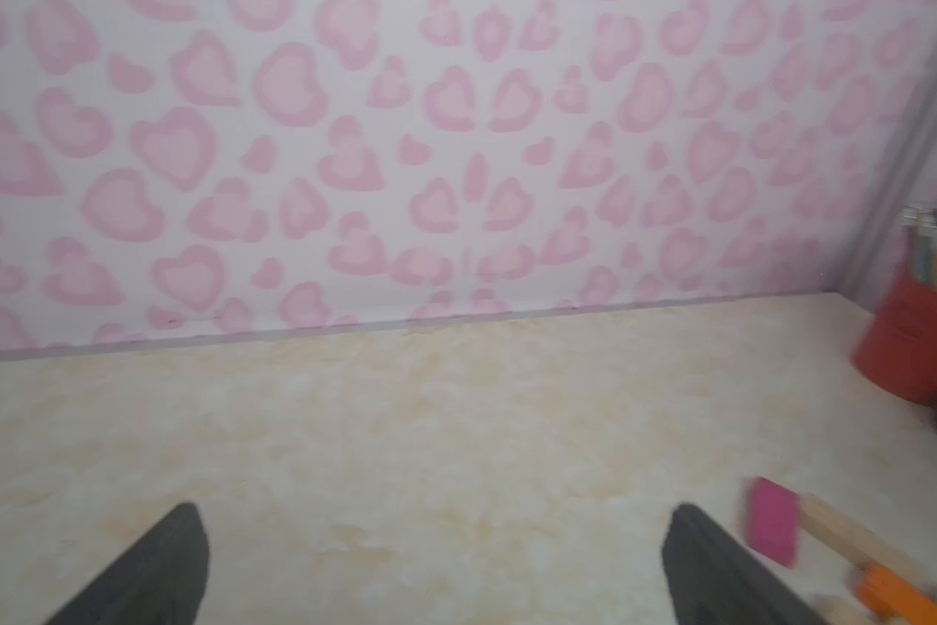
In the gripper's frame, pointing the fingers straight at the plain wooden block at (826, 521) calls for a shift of 29.8 centimeters right and 25.7 centimeters down.
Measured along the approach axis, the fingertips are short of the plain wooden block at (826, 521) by 18.4 centimeters.
